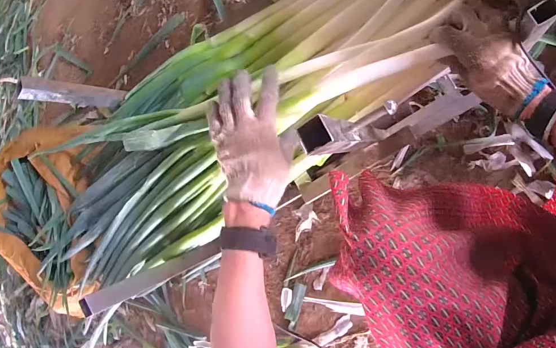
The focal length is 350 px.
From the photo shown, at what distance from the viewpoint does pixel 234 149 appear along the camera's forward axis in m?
0.411

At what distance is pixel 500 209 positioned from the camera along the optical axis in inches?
19.59

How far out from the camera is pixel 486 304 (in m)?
0.298

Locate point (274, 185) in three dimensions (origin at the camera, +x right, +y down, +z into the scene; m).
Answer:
(-0.004, 0.013, 0.401)

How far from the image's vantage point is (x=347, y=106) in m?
0.480

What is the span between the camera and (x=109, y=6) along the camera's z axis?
1124 mm

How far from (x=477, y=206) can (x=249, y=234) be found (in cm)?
36.5

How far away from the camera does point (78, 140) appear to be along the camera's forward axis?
637 millimetres

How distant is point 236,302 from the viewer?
340 mm

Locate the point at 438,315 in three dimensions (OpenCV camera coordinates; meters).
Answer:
(0.155, 0.145, 0.304)

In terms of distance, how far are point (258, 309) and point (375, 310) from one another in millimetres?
120

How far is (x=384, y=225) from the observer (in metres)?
0.331

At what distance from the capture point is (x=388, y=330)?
1.080 ft

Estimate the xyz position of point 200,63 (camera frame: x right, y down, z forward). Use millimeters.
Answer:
(-135, -181, 559)

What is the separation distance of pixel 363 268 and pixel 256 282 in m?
0.114

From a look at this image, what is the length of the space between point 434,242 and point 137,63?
3.669ft

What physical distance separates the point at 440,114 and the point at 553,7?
22.2 centimetres

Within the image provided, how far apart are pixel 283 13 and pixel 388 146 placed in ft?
0.853
